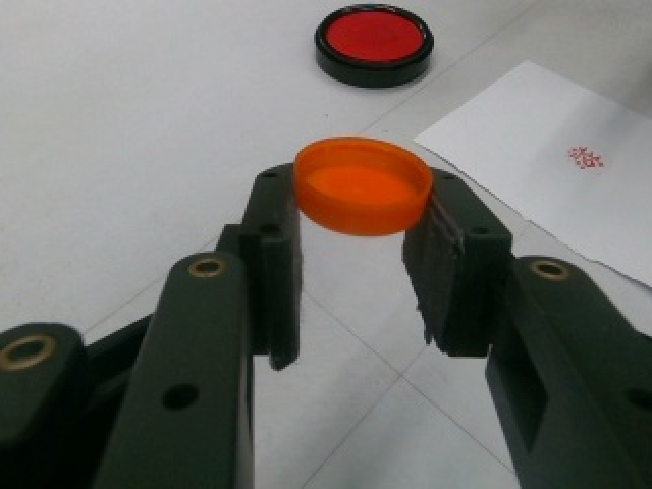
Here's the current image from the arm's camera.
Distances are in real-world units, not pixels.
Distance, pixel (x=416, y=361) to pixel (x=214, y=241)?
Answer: 3.7 inches.
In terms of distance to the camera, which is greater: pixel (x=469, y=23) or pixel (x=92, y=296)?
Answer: Pixel (x=469, y=23).
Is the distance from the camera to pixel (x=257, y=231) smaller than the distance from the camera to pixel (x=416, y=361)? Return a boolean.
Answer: True
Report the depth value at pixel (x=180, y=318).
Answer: 2.5 inches.
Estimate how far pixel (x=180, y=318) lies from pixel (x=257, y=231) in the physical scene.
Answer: 0.9 inches.
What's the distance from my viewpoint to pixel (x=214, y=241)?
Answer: 7.3 inches.
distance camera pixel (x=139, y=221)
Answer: 7.5 inches.
